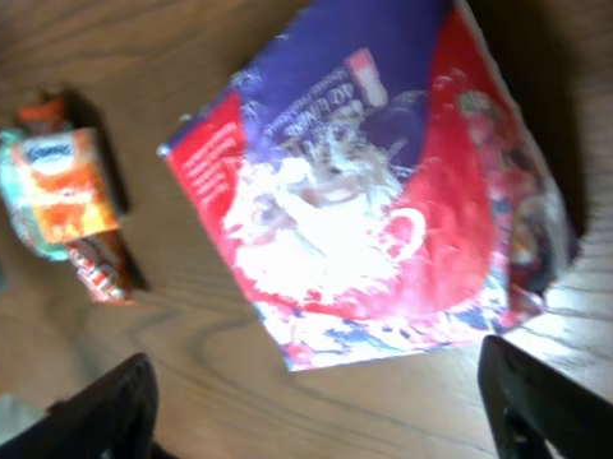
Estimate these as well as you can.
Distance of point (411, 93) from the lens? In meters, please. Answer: 0.11
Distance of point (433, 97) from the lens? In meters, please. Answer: 0.11
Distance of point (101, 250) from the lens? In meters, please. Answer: 0.33
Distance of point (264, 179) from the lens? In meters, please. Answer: 0.15
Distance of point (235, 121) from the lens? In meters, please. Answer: 0.15
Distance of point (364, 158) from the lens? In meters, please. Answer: 0.12
